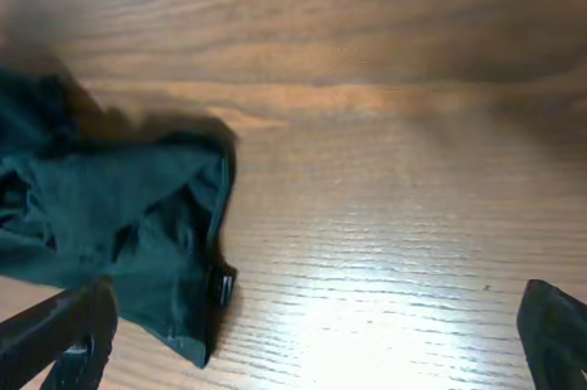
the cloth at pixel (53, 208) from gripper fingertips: 23.6 centimeters
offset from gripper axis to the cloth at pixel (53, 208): 17.0 centimeters to the left / 6.4 centimeters down
